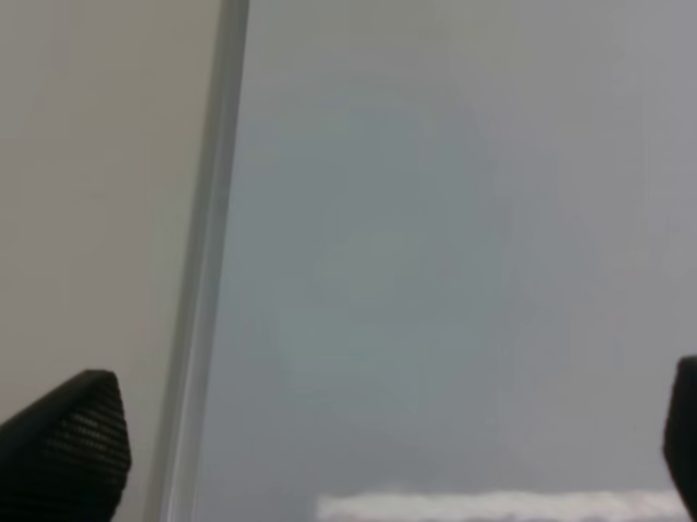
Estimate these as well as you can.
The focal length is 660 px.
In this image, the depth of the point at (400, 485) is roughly 31.7 centimeters.
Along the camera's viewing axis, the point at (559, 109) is 46.0 centimeters out.
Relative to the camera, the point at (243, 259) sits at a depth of 40.0 centimeters.
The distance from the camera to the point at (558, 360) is 35.8 centimeters.
